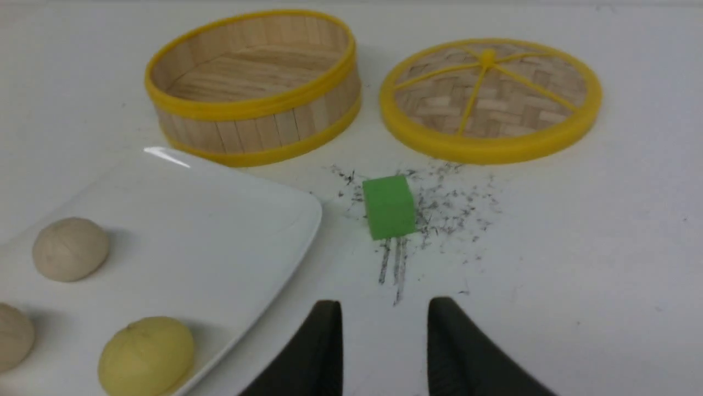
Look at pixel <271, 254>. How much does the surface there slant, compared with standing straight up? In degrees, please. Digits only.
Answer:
83
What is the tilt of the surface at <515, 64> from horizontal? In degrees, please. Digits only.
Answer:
10
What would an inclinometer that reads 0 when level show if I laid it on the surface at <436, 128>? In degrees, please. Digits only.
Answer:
13
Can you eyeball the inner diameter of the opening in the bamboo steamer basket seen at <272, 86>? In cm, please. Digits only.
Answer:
20.8
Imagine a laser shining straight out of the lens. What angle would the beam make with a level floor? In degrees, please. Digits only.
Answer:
41
